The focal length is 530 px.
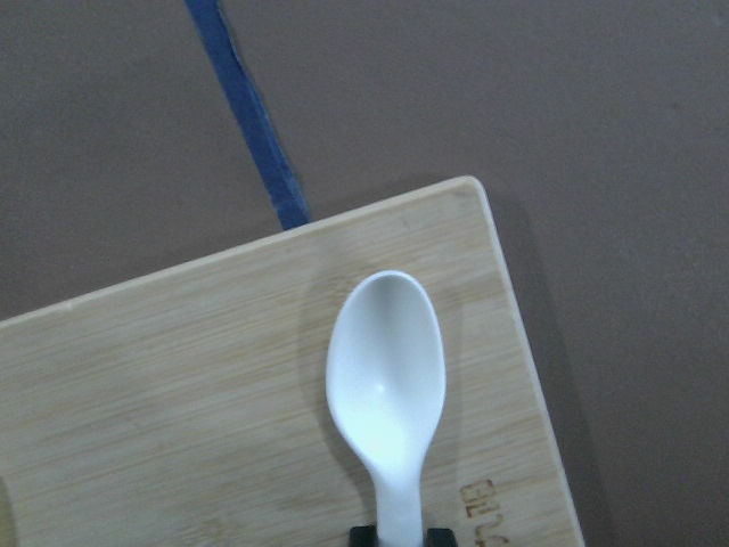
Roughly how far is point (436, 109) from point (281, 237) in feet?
0.201

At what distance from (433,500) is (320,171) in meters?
0.104

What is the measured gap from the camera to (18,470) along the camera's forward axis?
0.502 ft

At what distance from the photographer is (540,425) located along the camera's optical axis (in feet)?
0.513

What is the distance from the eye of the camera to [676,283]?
0.551ft

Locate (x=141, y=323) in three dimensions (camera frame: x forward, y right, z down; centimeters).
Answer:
(15.1, -6.3, 1.3)

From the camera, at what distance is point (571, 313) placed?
0.168m

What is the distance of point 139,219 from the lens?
0.533 feet

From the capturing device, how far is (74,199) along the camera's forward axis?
0.530 feet

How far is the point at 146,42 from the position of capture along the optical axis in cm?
15.8

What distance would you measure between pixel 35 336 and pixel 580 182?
0.549 ft

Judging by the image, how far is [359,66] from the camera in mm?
160

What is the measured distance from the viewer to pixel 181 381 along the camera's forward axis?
5.99 inches

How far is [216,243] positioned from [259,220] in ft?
0.049

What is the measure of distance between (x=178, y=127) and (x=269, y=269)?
5.3 centimetres

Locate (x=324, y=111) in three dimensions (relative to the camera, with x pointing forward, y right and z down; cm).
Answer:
(16.1, -1.2, -5.0)

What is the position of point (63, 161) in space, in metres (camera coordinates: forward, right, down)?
(0.161, -0.092, -0.035)

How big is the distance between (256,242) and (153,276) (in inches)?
1.23
